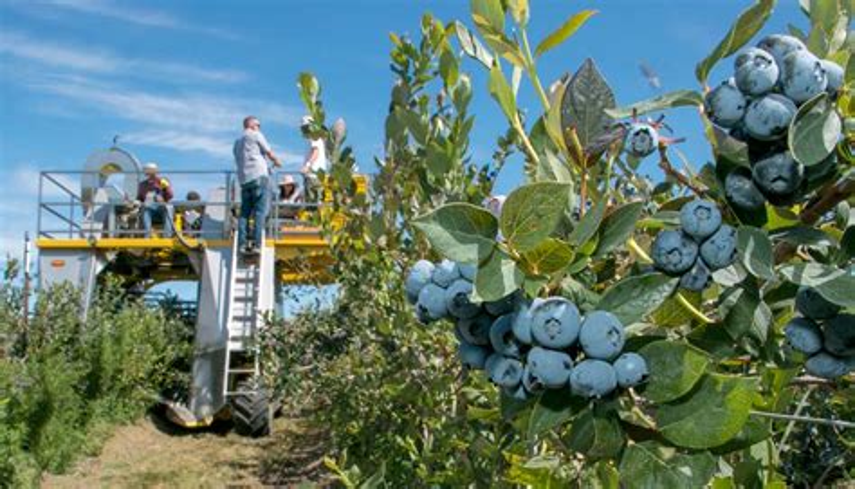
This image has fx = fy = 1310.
The leaf with serrated edge at (460, 231) and the ripe blueberry at (554, 323) are 4.3 cm apart.
The camera depth at the cluster of blueberries at (527, 336) is 43.8 cm.
Relative to the camera, the leaf with serrated edge at (460, 231) sits at a depth of 42.6 cm.
The camera's distance to the ripe blueberry at (554, 323) comes out to 43.1 cm.
The green leaf at (707, 412) is at a depth of 44.9 cm.
